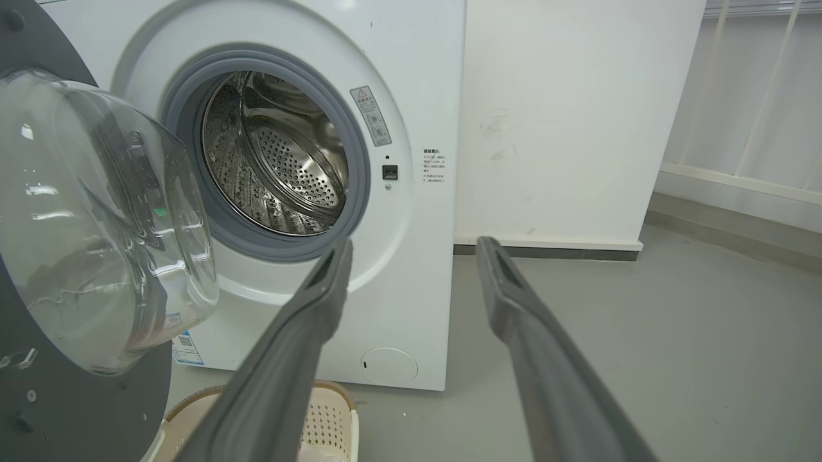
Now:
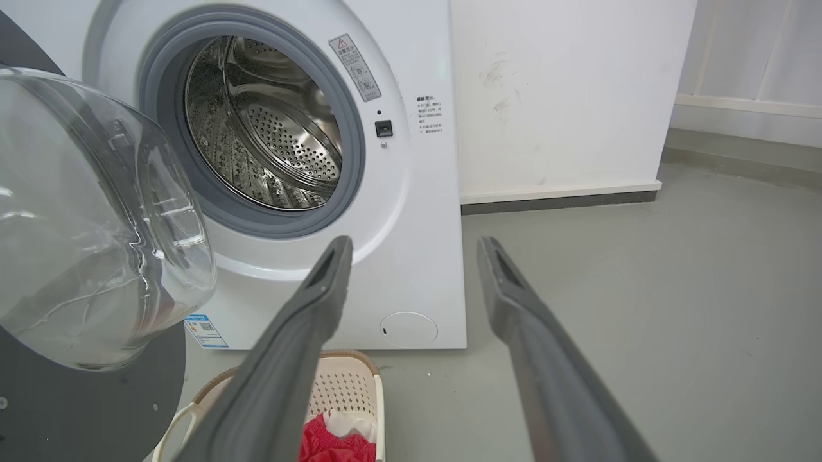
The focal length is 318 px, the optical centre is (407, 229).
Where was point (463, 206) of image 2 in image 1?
[456, 246]
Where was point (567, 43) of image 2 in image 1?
[564, 108]
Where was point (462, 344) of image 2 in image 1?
[440, 386]
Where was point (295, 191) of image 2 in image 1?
[292, 214]
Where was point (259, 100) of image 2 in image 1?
[270, 124]
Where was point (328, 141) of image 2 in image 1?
[331, 170]
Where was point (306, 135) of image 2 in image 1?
[310, 161]
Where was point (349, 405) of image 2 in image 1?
[321, 439]
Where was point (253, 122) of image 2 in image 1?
[261, 143]
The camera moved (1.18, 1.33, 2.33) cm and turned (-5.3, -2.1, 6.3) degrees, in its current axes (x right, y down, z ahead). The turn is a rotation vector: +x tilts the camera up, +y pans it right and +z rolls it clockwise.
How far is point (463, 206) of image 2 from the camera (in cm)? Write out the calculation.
Same point in image 1: (456, 246)
Lens distortion: small
Corrected for the turn = (456, 246) rotated by (5.3, 2.1, -6.3) degrees = (468, 210)
Disparity in x = 468 - 463 = 5 px, too small to triangulate
Depth by eye ~ 114.3 cm
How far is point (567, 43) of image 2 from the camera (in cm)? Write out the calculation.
Same point in image 1: (564, 108)
Lens distortion: small
Corrected for the turn = (564, 108) rotated by (5.3, 2.1, -6.3) degrees = (569, 52)
Disparity in y = 52 - 43 = 9 px, too small to triangulate
Depth by eye ~ 85.6 cm
